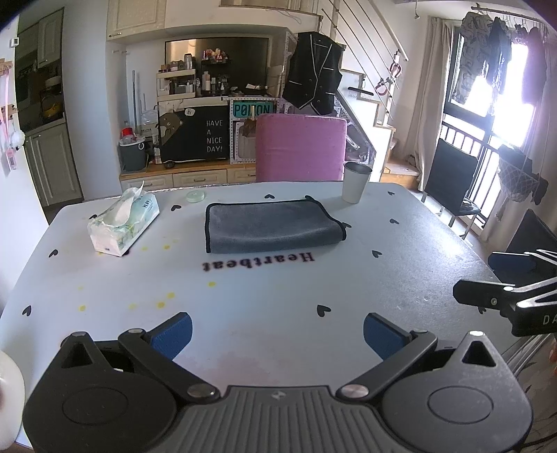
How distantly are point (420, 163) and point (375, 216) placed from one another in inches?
101.60

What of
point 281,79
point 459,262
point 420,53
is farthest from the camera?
point 420,53

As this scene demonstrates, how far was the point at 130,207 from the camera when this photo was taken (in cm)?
48.4

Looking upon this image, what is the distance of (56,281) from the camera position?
39.5cm

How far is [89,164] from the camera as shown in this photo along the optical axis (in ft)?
5.66

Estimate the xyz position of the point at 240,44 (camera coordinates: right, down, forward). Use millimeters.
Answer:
(-335, -1902, 1767)

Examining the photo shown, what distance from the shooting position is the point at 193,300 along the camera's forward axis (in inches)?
16.30

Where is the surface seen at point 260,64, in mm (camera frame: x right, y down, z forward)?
(-153, -1766, 1956)

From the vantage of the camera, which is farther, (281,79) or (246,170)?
(246,170)

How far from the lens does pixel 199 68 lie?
1683 mm

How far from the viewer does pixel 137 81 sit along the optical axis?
176.0 cm

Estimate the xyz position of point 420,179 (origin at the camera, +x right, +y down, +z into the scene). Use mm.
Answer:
(1679, -882, 2641)

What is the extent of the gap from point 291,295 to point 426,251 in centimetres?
37.6

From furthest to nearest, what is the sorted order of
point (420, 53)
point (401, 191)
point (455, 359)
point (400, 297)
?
point (420, 53) > point (401, 191) > point (400, 297) > point (455, 359)

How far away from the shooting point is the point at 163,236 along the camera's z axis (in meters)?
0.53

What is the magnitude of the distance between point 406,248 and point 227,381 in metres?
0.49

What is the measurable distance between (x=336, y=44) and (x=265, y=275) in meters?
2.08

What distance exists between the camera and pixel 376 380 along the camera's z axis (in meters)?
0.07

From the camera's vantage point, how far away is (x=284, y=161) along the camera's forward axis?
6.343 ft

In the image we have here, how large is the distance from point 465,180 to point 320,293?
1.66 metres

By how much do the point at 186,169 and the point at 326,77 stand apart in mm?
1395

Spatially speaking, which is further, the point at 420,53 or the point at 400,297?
the point at 420,53

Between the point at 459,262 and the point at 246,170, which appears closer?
the point at 459,262
